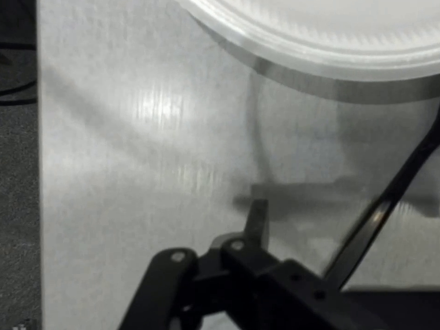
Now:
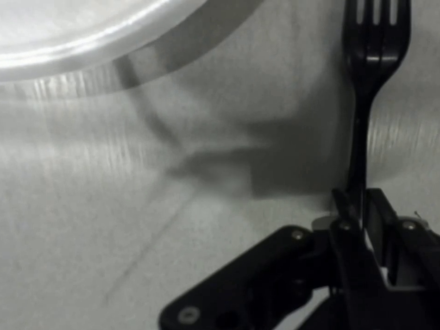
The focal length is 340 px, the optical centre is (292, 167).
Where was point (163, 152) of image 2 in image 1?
[338, 163]
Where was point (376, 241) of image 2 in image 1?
on the gripper
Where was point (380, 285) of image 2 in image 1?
on the gripper
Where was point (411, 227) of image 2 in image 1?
on the gripper
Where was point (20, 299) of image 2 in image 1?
hidden
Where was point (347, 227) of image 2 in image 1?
on the gripper
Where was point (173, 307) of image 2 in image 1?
on the gripper
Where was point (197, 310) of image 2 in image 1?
on the gripper
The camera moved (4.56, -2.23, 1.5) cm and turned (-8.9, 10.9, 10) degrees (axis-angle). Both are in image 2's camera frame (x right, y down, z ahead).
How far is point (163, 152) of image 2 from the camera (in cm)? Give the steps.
In image 1: (338, 163)
Lens distortion: small
With the camera's turn undone = (338, 163) rotated by (8.9, -10.9, -10) degrees = (267, 108)
Parallax in x = 267 − 163 = 104 px
Pixels from centre = 267 − 292 = -25 px
Depth = (focal length × move right − pixels from centre × move ahead) ÷ parallax = (340 × 4.56 − (-25) × 1.5) ÷ 104 = (1550.4 − (-37.5)) ÷ 104 = 1587.9 ÷ 104 = 15.3 cm
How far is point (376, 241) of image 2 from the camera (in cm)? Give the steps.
In image 1: it moves with the camera, so can't triangulate
Estimated depth ≈ 14.7 cm
